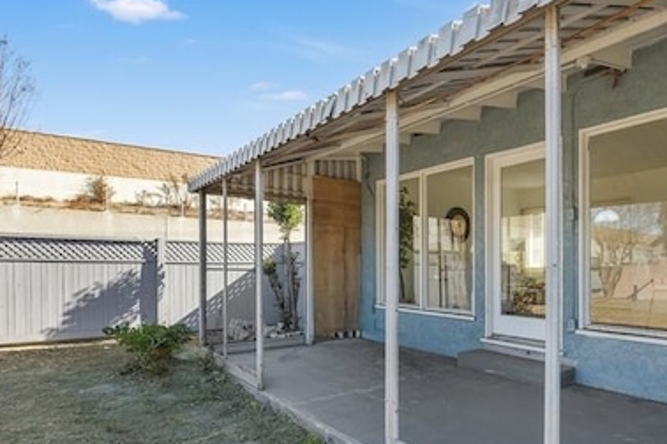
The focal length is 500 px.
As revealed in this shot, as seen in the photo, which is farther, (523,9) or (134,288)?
(134,288)

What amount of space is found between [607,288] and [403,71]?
2.98 metres

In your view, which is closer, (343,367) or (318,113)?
(318,113)

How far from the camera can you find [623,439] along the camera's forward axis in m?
2.86

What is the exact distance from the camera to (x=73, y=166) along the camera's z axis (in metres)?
12.9

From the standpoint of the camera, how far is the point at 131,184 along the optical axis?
13.2 m

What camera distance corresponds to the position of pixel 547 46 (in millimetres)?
2082

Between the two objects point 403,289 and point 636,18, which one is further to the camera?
point 403,289

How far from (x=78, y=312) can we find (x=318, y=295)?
457cm

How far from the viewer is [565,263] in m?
4.44

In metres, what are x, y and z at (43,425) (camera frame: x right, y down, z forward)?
(-2.52, 1.82, 4.57)

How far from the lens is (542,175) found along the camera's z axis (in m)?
5.30

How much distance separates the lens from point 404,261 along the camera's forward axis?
6850mm

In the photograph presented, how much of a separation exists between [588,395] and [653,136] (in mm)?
2329

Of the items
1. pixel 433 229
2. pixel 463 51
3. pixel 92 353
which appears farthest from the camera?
pixel 92 353

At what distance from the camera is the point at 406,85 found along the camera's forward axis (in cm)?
297

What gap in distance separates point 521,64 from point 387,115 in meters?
0.84

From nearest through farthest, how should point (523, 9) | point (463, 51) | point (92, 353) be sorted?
point (523, 9) → point (463, 51) → point (92, 353)

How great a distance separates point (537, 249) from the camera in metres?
5.32

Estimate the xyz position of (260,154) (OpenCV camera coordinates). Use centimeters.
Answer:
(-66, -62, 495)

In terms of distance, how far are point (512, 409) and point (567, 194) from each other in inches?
83.2

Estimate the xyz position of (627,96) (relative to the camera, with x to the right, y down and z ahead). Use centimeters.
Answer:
(253, -108, 409)

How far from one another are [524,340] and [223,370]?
366 cm
